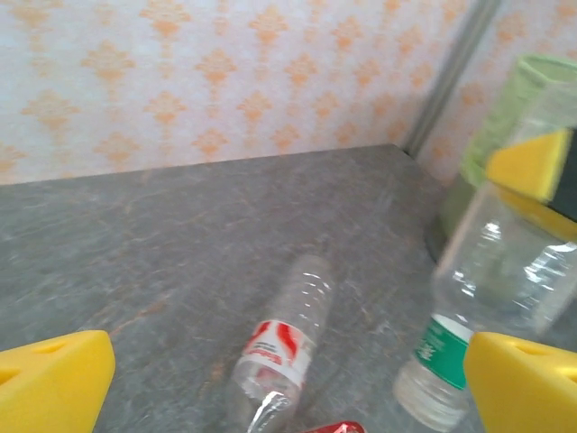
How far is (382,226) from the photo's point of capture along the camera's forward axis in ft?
1.905

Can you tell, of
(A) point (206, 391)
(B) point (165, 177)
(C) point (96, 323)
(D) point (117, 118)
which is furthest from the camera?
(B) point (165, 177)

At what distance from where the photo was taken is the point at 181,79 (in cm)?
49.8

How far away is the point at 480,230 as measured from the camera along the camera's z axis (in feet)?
0.617

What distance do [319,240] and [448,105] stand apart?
0.465m

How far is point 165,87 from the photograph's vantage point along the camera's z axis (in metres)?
0.494

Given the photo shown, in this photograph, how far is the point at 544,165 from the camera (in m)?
0.165

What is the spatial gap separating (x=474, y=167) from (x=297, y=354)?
0.320 metres

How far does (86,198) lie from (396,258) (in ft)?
1.481

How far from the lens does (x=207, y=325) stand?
0.386m

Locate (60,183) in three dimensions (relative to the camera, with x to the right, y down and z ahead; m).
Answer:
(-0.313, -0.047, 0.494)

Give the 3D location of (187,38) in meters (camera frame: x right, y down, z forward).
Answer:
(-0.127, -0.237, 0.466)

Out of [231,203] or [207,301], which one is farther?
[231,203]

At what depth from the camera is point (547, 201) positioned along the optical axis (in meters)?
0.159

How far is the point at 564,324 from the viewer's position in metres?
0.506

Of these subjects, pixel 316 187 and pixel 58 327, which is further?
pixel 316 187

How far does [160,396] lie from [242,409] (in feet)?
0.270
